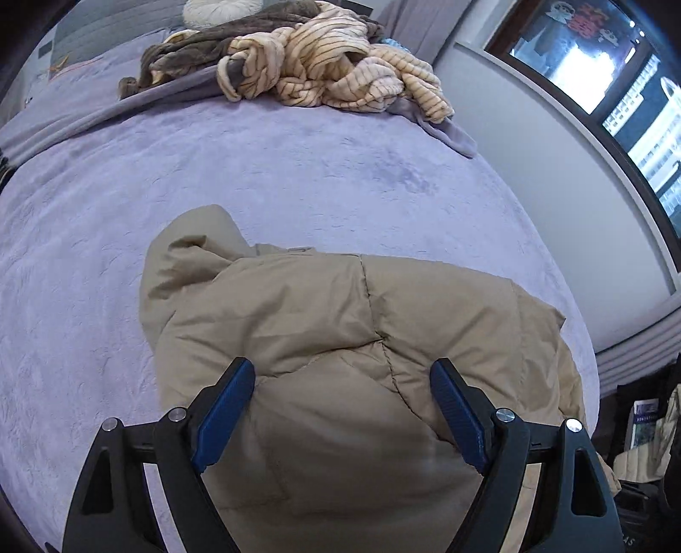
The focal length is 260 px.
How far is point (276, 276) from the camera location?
135mm

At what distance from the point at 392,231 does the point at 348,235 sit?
65 mm

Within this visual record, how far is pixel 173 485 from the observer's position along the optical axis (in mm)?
40

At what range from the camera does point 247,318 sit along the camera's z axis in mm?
120

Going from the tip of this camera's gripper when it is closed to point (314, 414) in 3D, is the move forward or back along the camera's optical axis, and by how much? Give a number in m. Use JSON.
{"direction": "back", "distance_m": 0.029}

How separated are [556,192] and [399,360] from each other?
3.383 ft

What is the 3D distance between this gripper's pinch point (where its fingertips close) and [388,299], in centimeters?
3.8

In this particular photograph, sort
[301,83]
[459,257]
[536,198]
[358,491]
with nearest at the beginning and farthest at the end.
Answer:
[358,491], [459,257], [301,83], [536,198]

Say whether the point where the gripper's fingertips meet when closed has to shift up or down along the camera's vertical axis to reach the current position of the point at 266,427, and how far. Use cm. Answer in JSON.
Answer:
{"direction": "down", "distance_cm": 2.4}

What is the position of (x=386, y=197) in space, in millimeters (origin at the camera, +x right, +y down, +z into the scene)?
(63, -134, 358)

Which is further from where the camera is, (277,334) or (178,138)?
(178,138)

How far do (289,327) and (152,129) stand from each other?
0.444 m

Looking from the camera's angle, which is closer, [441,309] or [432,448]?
[432,448]

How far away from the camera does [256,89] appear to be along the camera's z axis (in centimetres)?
40.2

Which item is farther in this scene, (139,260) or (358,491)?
(139,260)

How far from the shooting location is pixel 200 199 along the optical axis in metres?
0.256

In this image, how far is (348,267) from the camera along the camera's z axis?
0.141 metres

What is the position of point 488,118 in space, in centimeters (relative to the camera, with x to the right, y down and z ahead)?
(63.9, -75.6, 83.9)

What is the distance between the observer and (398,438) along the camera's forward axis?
10.0 centimetres

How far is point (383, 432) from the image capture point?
0.329 ft

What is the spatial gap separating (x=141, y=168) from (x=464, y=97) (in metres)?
1.297

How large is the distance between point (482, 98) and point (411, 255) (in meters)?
1.109

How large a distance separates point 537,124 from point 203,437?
1232mm

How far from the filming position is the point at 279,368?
4.62 inches

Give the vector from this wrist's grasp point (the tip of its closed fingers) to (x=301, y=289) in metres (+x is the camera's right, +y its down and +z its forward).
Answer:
(-0.020, -0.035, 0.000)

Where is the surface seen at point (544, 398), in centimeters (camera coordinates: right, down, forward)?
(12.8, 6.8, 12.0)

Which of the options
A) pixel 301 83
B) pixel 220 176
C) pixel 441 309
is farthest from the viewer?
pixel 301 83
